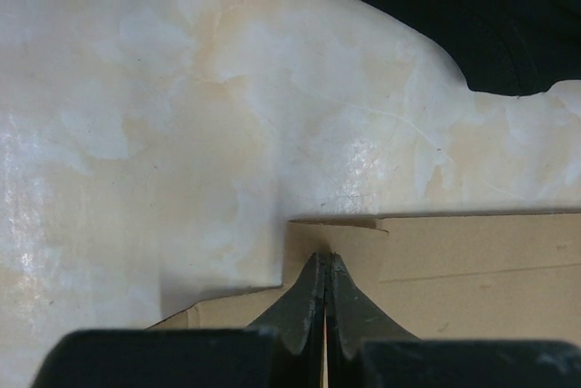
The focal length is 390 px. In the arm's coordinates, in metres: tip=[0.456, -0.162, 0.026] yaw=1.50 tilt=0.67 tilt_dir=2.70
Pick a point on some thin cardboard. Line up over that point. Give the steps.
Thin cardboard: pixel (556, 276)
Where the gripper would land: (320, 256)
Offset right in the image: about 0.127 m
Offset up in the image: about -0.025 m
Image right, in the arm's axes = (cos(yaw), sin(yaw)) = (cos(1.50), sin(1.50)) = (0.071, 0.997)
Image up, in the arm's axes = (-sin(yaw), cos(yaw)) = (-0.997, 0.071)
Move = offset right * image right + offset up * image up = 0.127 * (0.071, 0.997) + (-0.025) * (-0.997, 0.071) = (0.034, 0.125) m
Goal = tip + move = (0.456, -0.162) + (0.034, 0.125) = (0.490, -0.037) m
Length of the move = sqrt(0.034^2 + 0.125^2) = 0.130 m
Lined up already (within 0.02 m)? 0.130 >= 0.02, so no
